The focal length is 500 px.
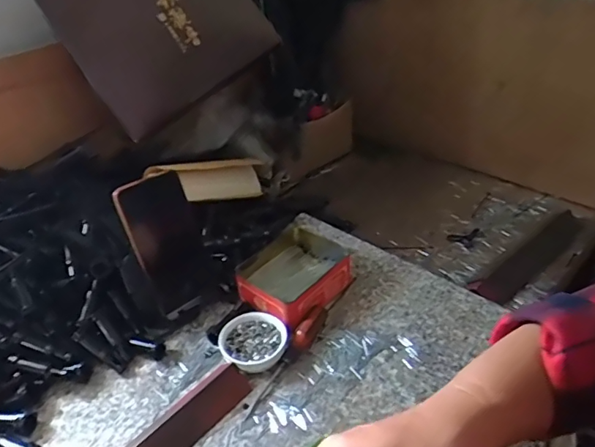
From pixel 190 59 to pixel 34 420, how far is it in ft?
1.599

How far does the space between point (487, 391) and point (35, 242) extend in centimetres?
53.2

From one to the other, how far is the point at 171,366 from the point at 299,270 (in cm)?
21.0

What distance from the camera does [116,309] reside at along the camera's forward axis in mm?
605

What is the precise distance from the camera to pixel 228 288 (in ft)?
2.131

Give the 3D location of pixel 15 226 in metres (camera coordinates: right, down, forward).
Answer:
(-0.333, 0.003, 0.588)

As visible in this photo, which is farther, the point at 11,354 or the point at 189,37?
the point at 189,37

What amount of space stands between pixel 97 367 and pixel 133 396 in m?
0.063

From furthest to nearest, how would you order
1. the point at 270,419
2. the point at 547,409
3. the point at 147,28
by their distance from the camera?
1. the point at 147,28
2. the point at 270,419
3. the point at 547,409

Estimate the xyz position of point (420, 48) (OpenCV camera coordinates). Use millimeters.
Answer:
(223, -317, 907)

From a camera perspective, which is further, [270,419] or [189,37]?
[189,37]

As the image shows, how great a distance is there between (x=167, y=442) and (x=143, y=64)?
478 mm

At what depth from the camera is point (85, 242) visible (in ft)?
2.010

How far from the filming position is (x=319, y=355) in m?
0.560

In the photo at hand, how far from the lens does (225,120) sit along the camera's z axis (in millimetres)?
843

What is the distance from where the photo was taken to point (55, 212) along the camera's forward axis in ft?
2.013

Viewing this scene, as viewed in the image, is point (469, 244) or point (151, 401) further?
point (469, 244)

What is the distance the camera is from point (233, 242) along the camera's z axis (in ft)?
2.182

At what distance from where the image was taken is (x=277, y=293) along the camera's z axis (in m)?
0.649

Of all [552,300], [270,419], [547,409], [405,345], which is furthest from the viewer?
[405,345]

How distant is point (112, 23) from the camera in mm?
650

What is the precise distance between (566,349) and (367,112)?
936 mm

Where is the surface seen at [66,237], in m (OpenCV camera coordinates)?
(-0.281, 0.017, 0.607)
